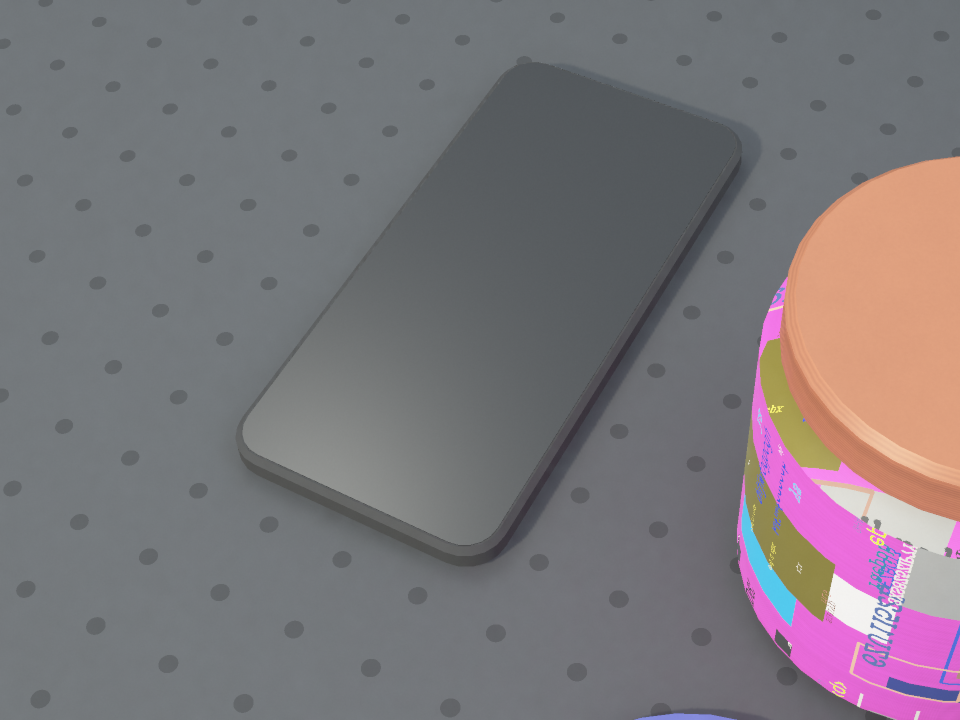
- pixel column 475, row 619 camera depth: 39.8 cm
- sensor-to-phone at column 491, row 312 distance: 44.1 cm
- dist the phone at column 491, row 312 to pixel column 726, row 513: 8.1 cm
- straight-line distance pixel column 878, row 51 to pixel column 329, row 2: 16.7 cm
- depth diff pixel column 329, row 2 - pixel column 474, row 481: 11.7 cm
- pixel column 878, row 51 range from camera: 50.2 cm
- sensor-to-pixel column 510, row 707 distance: 38.4 cm
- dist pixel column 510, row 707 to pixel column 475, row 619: 2.4 cm
